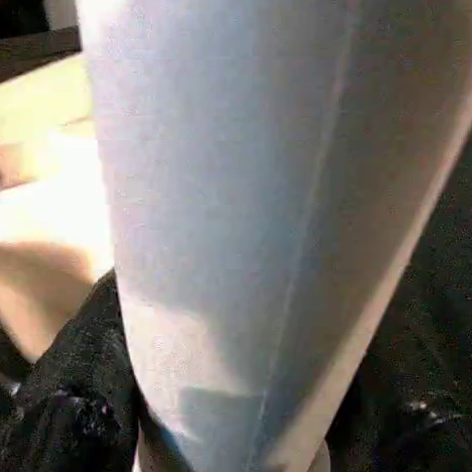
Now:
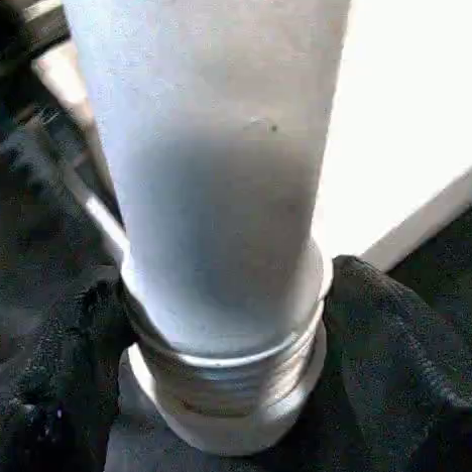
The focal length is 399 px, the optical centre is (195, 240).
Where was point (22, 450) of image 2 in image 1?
on the gripper
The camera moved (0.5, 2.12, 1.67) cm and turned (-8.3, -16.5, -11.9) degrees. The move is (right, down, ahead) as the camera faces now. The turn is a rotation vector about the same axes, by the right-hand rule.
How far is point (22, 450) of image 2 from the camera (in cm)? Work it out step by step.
Same point in image 1: it moves with the camera, so can't triangulate
Depth by eye ~ 5.7 cm
